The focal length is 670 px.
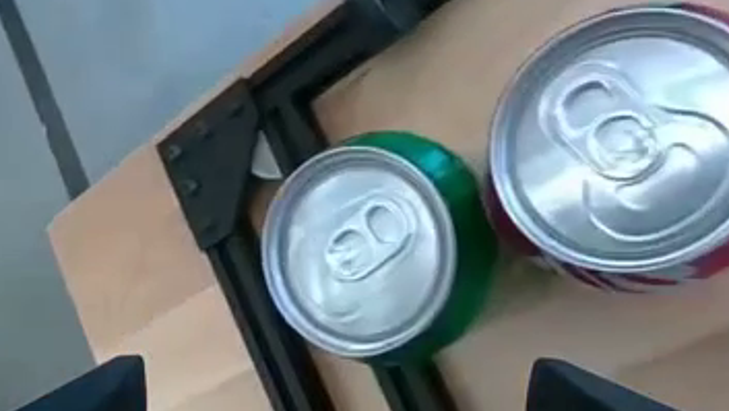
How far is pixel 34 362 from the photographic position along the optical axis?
169.1cm

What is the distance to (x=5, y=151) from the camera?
5.819 ft

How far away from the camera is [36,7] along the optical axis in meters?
1.70

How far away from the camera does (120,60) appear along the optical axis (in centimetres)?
156.2

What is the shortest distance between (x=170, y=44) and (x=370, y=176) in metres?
1.43

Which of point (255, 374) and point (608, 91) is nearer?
point (608, 91)

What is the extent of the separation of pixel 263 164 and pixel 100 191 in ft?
0.45

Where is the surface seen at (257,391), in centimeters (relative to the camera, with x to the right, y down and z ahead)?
(-5.5, 9.5, 33.3)

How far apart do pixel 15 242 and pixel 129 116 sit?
558 mm

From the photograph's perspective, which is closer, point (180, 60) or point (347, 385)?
point (347, 385)

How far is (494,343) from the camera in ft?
0.94

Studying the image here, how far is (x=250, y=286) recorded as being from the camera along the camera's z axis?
0.32 meters

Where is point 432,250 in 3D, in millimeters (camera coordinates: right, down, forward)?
(16, 12, 172)

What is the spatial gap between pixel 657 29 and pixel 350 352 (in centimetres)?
10.2

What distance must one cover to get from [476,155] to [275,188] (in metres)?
0.10

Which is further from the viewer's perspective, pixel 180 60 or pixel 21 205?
pixel 21 205

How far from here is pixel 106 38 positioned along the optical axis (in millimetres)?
1585

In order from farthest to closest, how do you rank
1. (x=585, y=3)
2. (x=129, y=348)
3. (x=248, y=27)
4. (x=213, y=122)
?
(x=248, y=27) > (x=129, y=348) > (x=213, y=122) > (x=585, y=3)

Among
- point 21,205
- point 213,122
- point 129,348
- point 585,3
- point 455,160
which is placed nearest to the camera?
point 455,160

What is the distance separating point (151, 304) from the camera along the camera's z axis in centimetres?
36.7

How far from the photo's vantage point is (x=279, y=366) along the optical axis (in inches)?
12.08

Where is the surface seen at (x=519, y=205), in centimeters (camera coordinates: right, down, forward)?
(3.5, 0.0, 16.5)

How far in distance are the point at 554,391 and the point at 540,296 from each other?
0.19 meters
